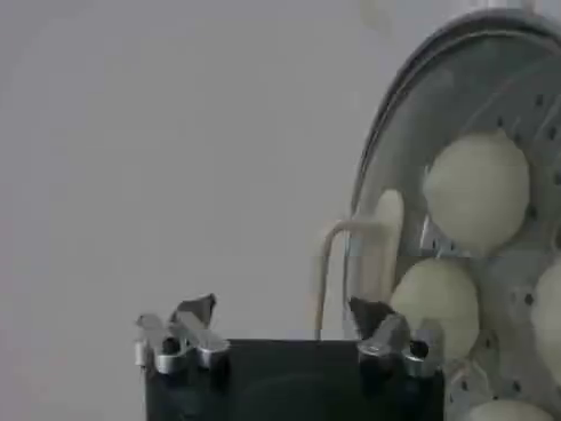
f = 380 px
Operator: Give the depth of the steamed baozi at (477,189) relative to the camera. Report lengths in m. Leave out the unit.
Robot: 0.233
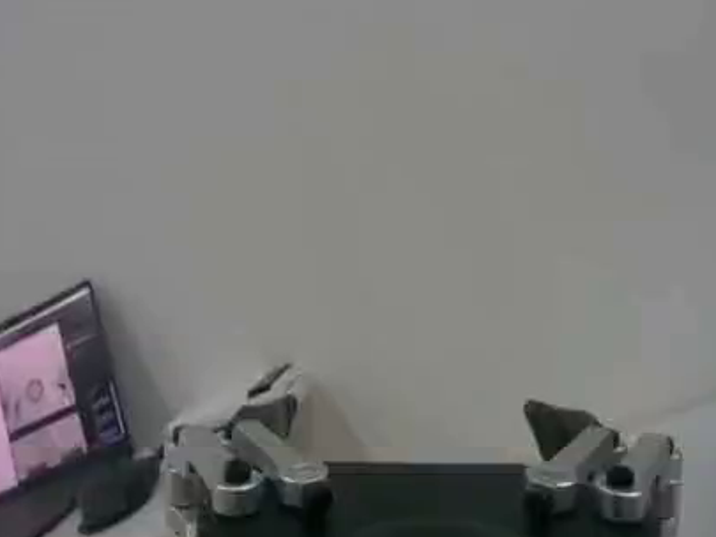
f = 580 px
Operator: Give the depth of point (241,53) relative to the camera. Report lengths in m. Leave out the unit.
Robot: 0.725
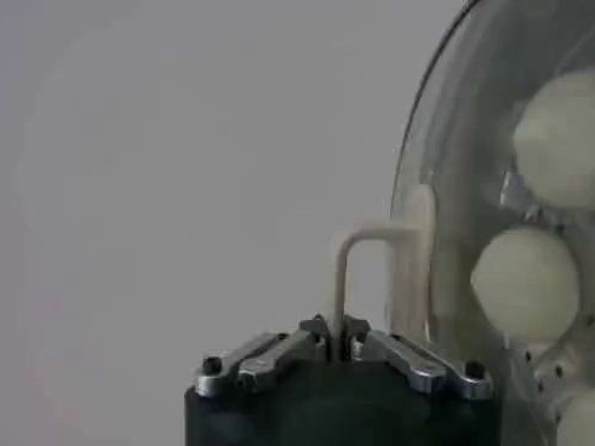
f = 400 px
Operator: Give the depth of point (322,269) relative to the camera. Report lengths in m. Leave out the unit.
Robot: 0.512
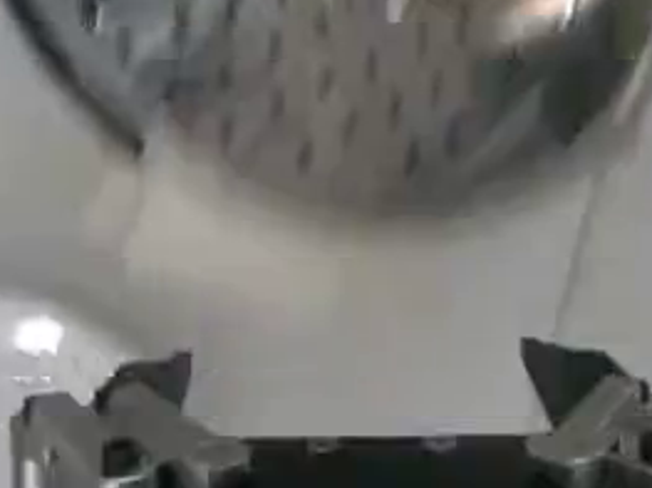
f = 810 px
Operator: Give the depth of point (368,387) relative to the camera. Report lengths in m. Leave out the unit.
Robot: 0.524
